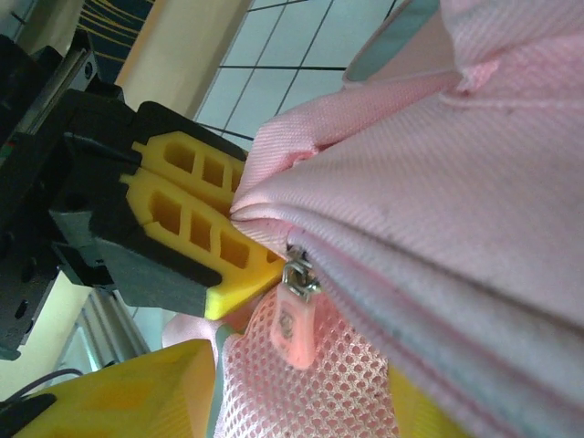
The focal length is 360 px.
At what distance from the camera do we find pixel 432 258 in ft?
0.200

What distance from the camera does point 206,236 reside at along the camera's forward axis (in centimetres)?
11.3

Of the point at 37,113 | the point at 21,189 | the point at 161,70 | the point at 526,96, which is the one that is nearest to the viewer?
the point at 526,96

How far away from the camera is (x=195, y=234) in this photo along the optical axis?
114mm

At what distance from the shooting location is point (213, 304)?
0.113 m

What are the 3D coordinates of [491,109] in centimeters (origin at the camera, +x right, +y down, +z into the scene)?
(3.5, -2.0, 6.3)

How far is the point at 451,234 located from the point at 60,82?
131 mm

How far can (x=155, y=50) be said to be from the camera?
581mm

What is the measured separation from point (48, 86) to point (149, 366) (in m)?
0.100

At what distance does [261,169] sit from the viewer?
4.28 inches

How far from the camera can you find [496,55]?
6.1cm

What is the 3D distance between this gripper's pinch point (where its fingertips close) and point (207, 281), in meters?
0.034

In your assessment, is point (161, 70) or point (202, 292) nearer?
point (202, 292)

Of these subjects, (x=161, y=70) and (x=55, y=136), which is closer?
(x=55, y=136)

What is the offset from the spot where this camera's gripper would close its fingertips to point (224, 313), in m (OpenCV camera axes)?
(-0.024, -0.005, 0.025)

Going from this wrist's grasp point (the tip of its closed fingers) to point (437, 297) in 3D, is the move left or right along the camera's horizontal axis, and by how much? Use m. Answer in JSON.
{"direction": "right", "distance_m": 0.022}

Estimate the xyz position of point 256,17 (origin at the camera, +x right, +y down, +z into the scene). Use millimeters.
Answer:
(-54, -316, 551)

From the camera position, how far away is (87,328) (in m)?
0.608

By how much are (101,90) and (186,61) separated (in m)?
0.532

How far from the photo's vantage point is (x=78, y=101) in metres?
0.111

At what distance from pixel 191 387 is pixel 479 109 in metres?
0.079

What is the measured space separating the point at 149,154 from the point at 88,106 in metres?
0.024

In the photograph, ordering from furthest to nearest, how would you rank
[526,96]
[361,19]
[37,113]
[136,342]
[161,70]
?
1. [161,70]
2. [136,342]
3. [361,19]
4. [37,113]
5. [526,96]

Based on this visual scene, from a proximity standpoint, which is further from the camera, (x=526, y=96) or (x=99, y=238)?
(x=99, y=238)

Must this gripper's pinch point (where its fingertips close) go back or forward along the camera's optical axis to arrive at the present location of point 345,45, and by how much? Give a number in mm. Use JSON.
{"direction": "forward", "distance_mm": 296}

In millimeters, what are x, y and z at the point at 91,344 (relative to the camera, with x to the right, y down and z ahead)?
(-323, 196, 576)

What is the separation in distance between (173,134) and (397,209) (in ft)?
0.281
